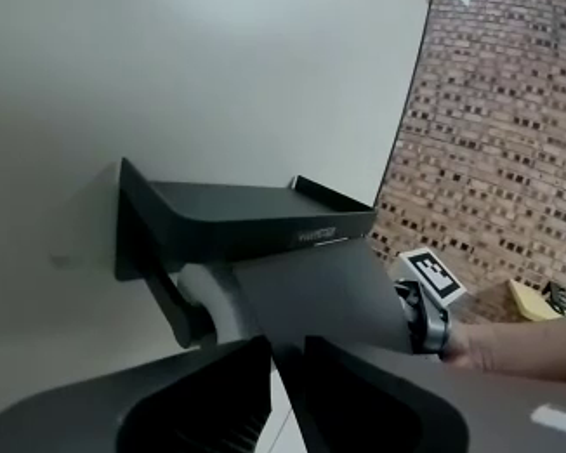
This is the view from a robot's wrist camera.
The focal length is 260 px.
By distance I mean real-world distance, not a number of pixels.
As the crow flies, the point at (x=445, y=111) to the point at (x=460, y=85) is 11.5 inches.
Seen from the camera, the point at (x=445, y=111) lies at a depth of 79.5 inches.
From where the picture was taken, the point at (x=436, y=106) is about 81.9 inches away.
